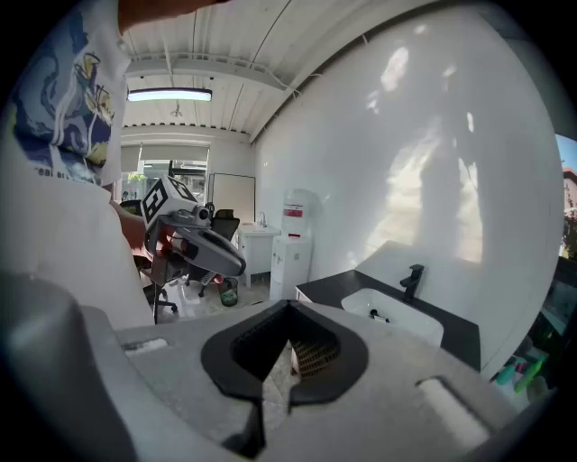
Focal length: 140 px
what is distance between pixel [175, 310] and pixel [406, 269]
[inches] 79.4 inches
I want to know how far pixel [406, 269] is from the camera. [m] 0.582 meters
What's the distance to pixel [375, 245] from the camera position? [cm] 74.9 centimeters
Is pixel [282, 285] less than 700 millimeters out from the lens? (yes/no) no
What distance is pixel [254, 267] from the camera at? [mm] 1759 millimeters
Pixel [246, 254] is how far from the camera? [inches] 66.5 inches
